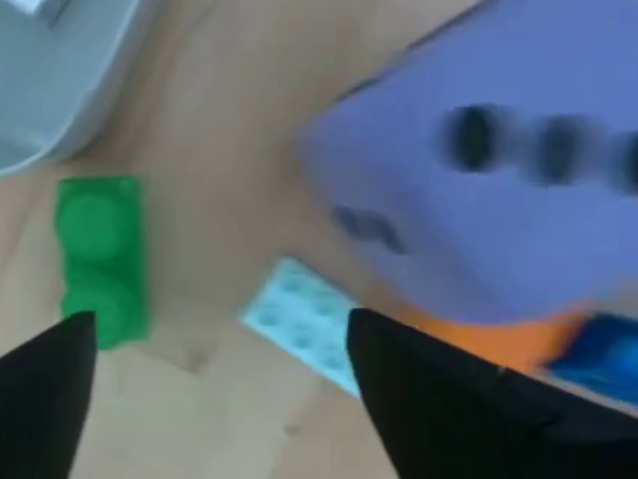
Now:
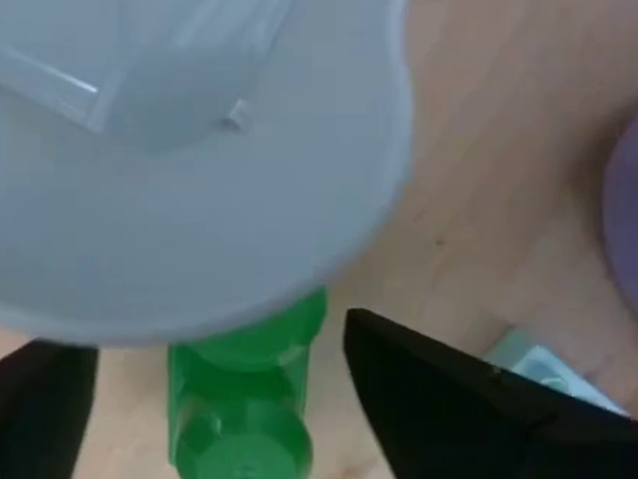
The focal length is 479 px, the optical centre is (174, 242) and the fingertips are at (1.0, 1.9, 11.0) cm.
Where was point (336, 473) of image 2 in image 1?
[187, 362]
